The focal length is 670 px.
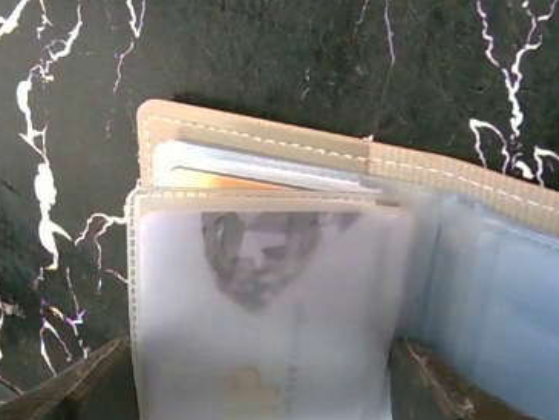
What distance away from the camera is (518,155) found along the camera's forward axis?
125 mm

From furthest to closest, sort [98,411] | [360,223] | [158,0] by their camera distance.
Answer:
[158,0], [360,223], [98,411]

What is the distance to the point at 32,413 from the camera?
9.5 cm

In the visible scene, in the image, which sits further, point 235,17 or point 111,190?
point 111,190

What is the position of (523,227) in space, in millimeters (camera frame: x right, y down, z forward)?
(47, 4, 126)

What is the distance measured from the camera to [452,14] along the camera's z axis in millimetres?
124

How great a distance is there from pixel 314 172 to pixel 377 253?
0.078 feet

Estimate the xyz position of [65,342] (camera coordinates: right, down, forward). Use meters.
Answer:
(-0.071, 0.044, 0.219)

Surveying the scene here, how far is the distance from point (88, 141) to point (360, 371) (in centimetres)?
9.6

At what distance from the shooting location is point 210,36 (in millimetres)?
152

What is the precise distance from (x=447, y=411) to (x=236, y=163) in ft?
0.262

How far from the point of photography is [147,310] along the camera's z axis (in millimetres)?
129

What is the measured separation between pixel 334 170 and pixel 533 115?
0.140 feet

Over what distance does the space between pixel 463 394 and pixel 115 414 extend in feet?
0.210

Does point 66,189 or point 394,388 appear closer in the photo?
point 394,388

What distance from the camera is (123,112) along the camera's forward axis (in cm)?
17.3

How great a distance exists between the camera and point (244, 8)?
0.479 feet

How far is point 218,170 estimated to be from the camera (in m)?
0.156

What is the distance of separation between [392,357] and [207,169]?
2.39 inches

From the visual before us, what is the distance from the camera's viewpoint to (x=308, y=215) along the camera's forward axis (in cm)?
13.1

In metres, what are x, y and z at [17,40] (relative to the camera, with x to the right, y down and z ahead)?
(-0.070, -0.045, 0.185)

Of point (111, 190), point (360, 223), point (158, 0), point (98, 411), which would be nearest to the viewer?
point (98, 411)
